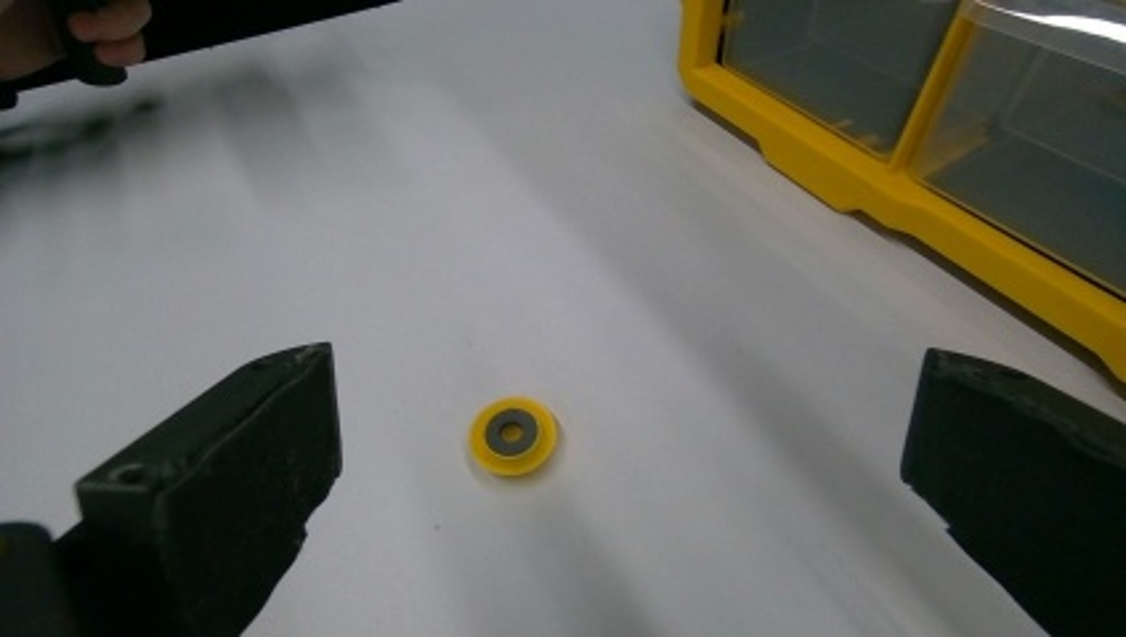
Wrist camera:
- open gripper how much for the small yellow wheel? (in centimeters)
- Probably around 2.9 centimeters.
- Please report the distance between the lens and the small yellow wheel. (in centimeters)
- Its depth is about 20.1 centimeters.
